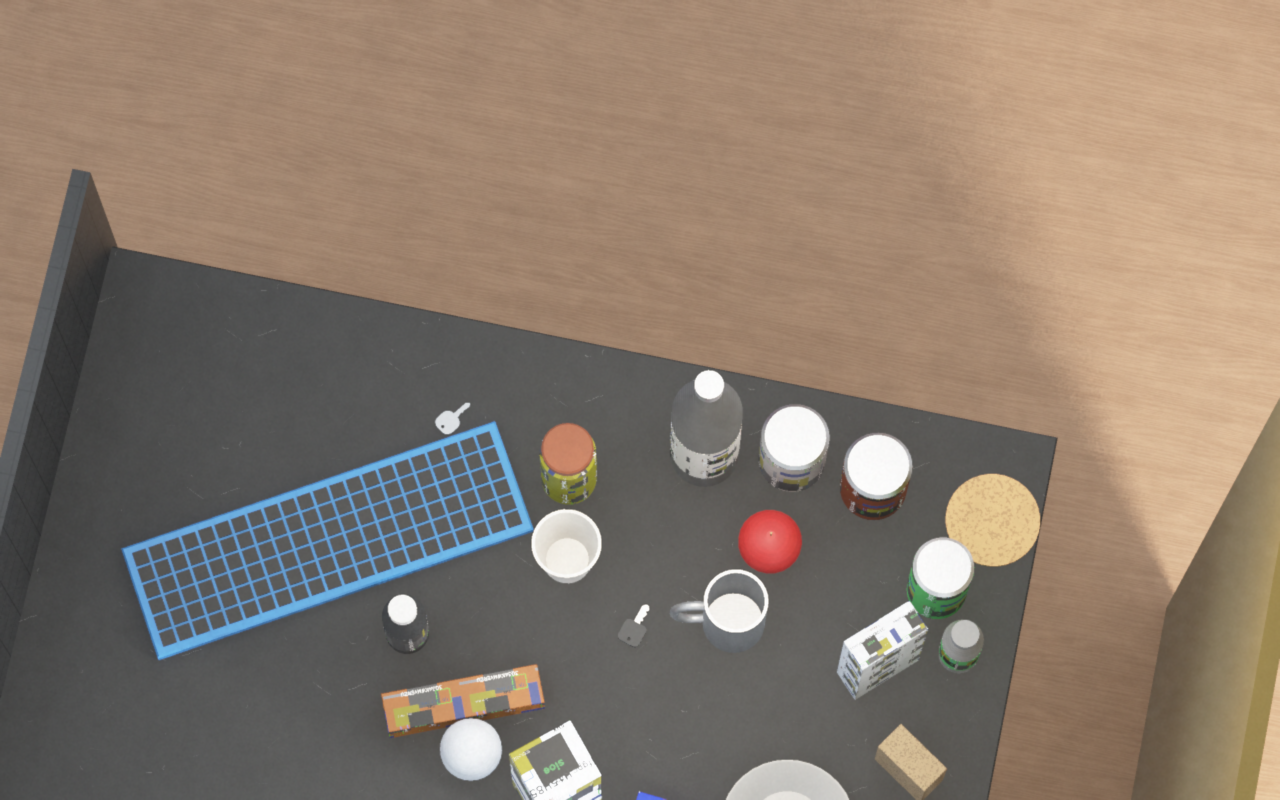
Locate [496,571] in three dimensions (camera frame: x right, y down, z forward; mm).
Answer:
(-158, 189, 5199)

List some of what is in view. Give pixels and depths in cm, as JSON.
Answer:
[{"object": "mug", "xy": [729, 611], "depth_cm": 518.4}, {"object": "bottle", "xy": [960, 646], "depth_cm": 507.1}]

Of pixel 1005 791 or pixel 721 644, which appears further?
pixel 1005 791

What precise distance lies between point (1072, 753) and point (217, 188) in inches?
51.71

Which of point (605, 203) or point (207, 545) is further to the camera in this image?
point (605, 203)

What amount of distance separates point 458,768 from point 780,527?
437mm

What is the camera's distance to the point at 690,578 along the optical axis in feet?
17.052

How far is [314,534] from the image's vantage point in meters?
5.191

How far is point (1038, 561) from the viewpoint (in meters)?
5.981

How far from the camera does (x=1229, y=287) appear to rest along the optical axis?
607.2cm

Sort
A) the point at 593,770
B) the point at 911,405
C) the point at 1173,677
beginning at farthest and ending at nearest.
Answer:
1. the point at 911,405
2. the point at 1173,677
3. the point at 593,770

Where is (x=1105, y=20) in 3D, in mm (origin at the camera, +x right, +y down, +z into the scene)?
(607, -495, 6162)

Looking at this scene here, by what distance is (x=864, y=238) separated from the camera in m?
6.086

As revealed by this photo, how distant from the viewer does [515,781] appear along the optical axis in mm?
5072

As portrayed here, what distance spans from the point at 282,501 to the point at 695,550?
0.458 metres

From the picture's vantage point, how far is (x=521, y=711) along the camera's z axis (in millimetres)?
5149

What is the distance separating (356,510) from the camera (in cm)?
520.1

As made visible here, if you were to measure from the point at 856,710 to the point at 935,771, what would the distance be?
13.8cm
